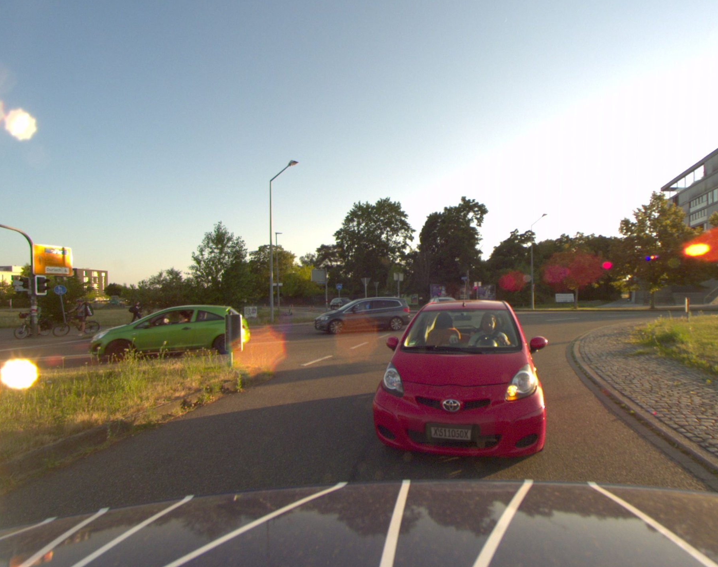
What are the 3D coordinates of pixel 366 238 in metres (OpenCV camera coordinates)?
(1.86, -7.69, 63.60)

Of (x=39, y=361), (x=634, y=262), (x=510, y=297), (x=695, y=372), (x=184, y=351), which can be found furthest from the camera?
(x=510, y=297)

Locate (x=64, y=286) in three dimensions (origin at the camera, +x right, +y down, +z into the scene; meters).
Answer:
(-19.83, 0.28, 27.89)

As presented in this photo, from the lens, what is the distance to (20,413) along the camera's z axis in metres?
5.40

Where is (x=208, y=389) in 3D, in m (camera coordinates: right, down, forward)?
(-2.47, 1.80, 6.43)

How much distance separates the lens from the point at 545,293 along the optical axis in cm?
6090

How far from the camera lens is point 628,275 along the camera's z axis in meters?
37.7

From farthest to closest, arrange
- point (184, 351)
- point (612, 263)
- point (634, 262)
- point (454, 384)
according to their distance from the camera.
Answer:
point (612, 263), point (634, 262), point (184, 351), point (454, 384)

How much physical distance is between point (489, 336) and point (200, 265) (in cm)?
2874

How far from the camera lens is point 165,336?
35.0 ft

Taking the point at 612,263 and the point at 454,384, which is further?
the point at 612,263

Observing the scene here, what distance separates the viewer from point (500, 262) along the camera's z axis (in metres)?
64.0

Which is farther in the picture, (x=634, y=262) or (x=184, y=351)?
(x=634, y=262)

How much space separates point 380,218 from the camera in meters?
64.6

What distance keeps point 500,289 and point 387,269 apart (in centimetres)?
2140

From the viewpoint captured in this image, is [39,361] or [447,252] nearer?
[39,361]

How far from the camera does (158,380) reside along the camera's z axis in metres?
7.06

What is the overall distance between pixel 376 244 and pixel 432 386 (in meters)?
61.3

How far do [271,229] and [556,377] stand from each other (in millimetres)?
21580

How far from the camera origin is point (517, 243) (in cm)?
6613

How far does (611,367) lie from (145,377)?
29.7 ft

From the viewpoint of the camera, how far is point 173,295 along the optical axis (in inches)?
1102

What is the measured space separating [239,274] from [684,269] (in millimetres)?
44136
